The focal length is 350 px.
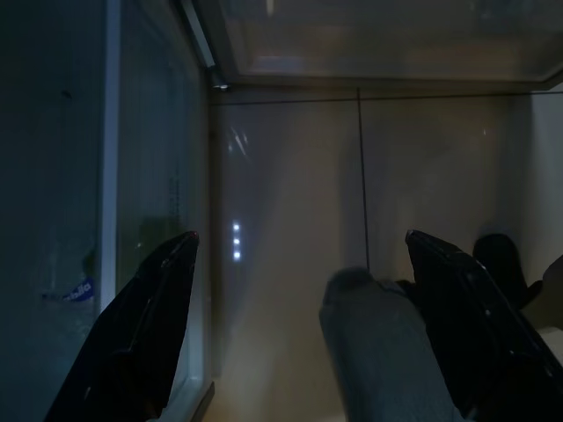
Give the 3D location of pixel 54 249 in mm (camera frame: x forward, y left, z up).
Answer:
(455, 298, -50)

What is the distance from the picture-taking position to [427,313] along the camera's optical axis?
0.322ft

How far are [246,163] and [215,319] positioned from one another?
0.842ft

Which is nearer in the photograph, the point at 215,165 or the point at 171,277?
the point at 171,277

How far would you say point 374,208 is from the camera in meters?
0.592

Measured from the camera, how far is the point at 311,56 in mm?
525

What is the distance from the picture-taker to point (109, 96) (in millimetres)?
265

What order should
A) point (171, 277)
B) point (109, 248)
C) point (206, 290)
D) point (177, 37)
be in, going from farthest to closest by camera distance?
point (206, 290), point (177, 37), point (109, 248), point (171, 277)

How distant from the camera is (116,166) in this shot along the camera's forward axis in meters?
0.264

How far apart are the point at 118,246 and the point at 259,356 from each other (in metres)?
0.367

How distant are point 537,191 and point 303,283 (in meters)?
0.431

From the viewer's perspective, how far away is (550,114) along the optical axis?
2.034ft

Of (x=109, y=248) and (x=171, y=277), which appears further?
(x=109, y=248)

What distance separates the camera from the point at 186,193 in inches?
18.72

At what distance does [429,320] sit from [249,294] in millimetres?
488

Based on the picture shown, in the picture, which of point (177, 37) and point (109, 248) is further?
point (177, 37)

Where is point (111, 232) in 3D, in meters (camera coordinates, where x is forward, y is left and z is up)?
(0.255, 0.125, -0.016)

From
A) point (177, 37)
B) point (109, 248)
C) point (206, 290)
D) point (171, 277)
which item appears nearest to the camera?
point (171, 277)

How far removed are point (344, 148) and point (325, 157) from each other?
3.6 cm

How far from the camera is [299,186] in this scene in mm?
587

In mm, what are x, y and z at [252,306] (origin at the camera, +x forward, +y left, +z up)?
(563, 47, -153)

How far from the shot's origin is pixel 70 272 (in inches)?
17.87

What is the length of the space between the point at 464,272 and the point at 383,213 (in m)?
0.525
